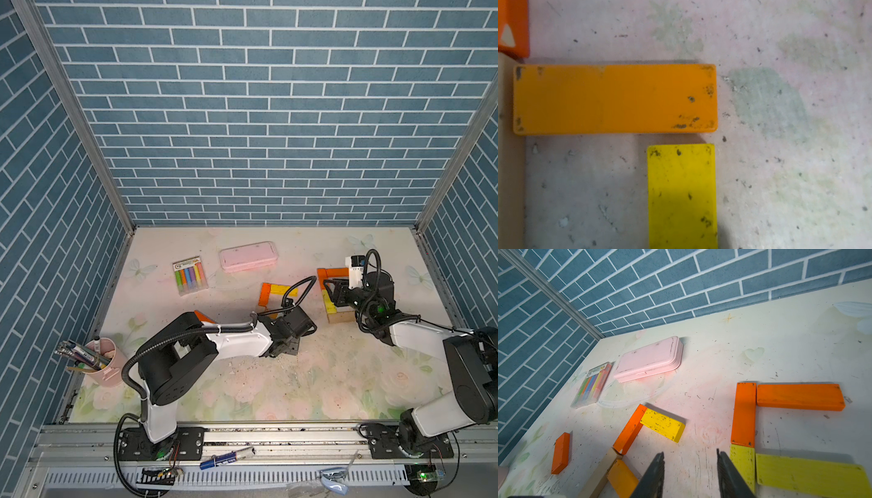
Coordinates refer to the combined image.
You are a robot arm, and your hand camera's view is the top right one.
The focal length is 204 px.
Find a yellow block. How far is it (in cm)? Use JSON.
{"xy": [682, 212], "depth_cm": 8.4}
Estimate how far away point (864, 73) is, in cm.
10.7
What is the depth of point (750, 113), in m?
0.102
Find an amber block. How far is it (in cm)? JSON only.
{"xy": [615, 100], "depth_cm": 8.6}
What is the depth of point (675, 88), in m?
0.087
